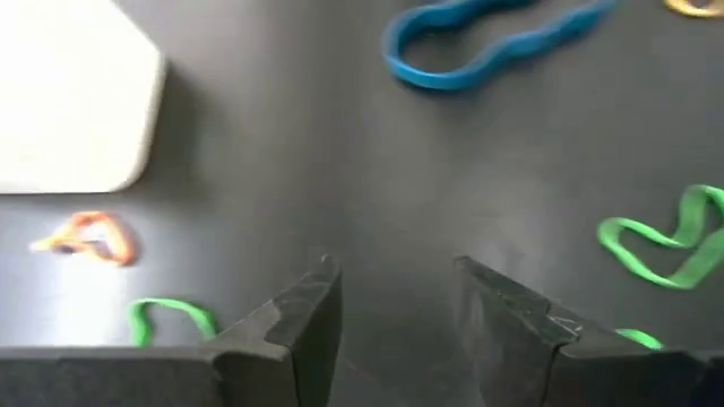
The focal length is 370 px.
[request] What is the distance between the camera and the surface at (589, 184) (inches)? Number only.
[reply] 7.8
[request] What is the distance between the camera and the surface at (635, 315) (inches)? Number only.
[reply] 7.0
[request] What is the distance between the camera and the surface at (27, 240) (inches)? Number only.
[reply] 10.9
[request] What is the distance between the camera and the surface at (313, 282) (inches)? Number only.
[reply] 3.4
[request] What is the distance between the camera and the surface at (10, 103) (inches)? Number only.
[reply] 7.3
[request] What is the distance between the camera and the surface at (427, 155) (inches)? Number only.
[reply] 8.8
